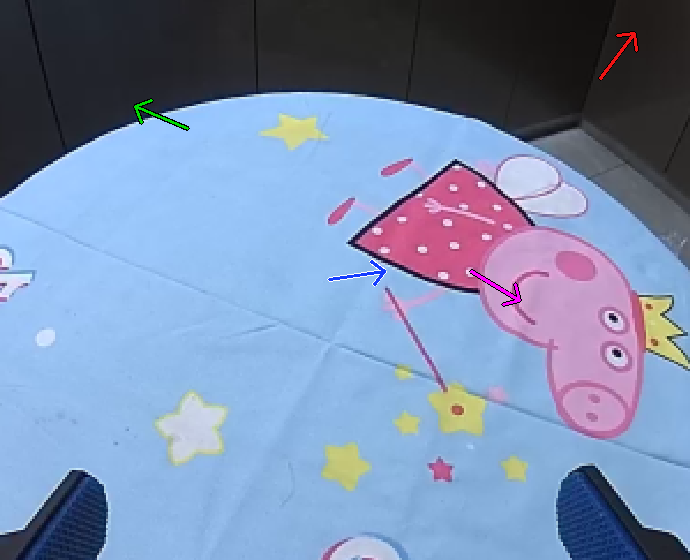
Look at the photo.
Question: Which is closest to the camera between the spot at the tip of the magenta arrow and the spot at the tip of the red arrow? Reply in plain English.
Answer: The spot at the tip of the magenta arrow, I think.

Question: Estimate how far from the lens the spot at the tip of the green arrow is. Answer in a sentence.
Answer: The depth is 818 mm.

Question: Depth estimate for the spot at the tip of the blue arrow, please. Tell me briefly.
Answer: 347 mm from the camera.

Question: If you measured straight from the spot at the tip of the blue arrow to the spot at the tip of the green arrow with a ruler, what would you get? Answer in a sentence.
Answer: My estimate is 647 mm.

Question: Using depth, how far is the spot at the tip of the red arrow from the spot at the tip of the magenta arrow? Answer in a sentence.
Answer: The distance is about 1331 mm.

